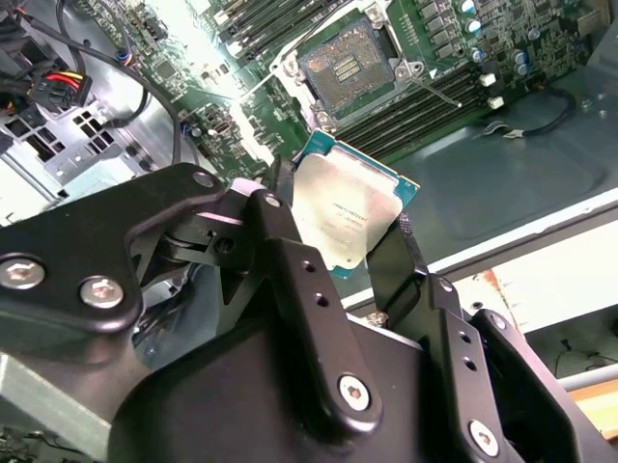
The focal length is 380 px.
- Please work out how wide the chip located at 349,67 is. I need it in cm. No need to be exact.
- Approx. 6 cm.
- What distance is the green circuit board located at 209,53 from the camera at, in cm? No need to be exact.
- Approx. 29 cm.
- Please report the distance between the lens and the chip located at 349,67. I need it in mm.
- Approx. 291 mm.
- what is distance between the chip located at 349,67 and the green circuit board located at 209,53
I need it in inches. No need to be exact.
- Approx. 4 in.
